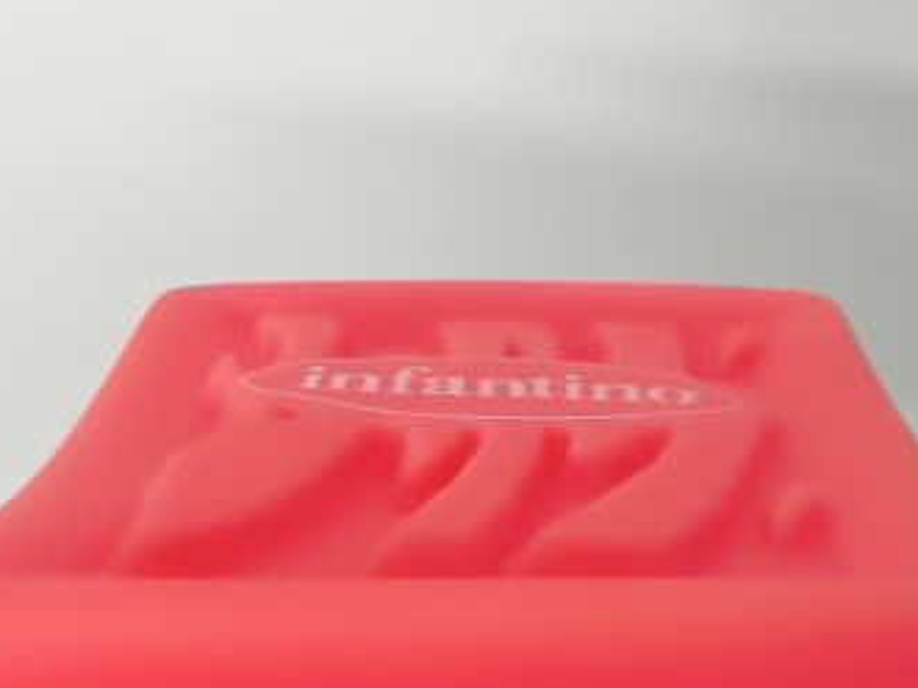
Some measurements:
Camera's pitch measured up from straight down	19°
